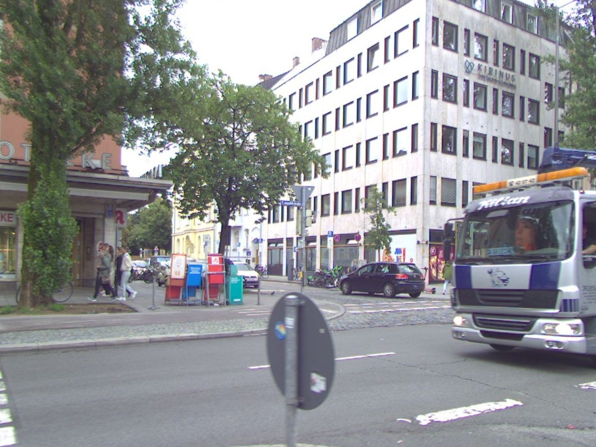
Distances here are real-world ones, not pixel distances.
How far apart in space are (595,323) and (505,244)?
1.79 meters

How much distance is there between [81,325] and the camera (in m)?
10.3

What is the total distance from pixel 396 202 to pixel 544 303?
27333 mm

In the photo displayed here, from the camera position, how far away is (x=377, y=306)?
1613 centimetres

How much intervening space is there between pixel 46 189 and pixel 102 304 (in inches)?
137

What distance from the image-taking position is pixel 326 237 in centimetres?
3623

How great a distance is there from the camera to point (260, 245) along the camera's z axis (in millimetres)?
53387

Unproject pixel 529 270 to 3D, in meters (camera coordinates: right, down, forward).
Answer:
(3.55, 0.70, 8.03)

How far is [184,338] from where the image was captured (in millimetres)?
9519

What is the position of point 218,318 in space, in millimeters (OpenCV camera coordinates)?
(-1933, 2198, 12071)

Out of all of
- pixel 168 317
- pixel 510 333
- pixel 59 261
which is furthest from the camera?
pixel 59 261

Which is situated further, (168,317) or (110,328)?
(168,317)

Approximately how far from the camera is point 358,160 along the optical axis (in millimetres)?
38929

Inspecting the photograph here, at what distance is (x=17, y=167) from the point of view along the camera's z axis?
634 inches

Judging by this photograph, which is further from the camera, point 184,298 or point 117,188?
point 117,188

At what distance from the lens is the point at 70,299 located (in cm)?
1489

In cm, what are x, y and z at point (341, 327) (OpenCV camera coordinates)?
(96, 227, 1150)

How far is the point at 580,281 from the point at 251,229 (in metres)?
49.5

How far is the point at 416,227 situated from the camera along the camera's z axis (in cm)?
3312

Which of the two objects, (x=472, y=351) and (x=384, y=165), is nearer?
(x=472, y=351)

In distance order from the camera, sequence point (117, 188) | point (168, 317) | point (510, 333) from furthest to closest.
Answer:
point (117, 188) → point (168, 317) → point (510, 333)

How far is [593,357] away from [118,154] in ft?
55.5

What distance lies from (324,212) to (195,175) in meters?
22.4
